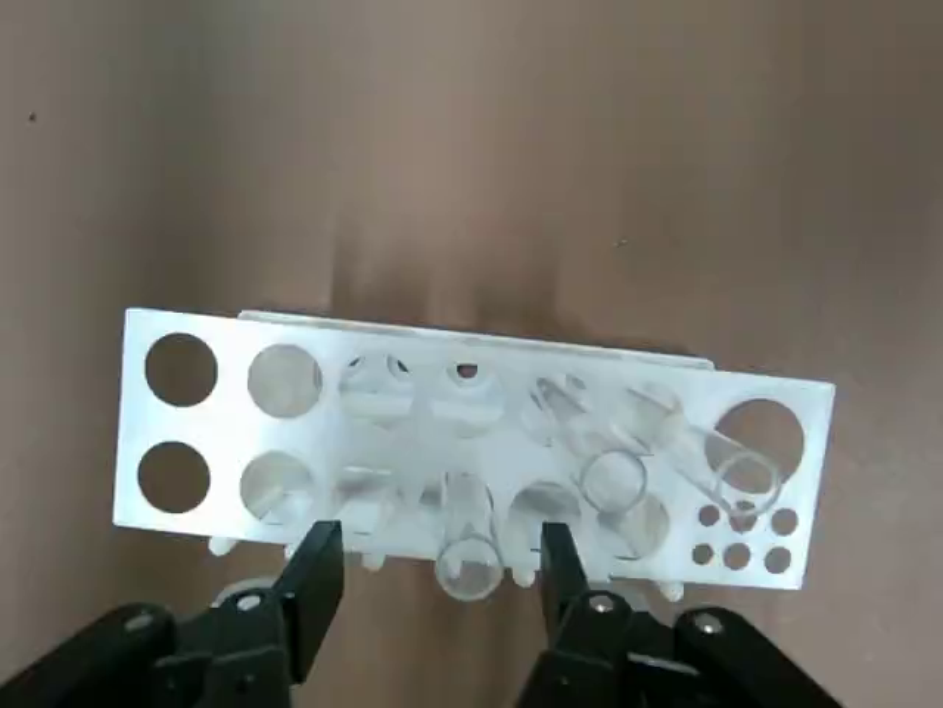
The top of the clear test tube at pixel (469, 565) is 4 inches above the work surface.
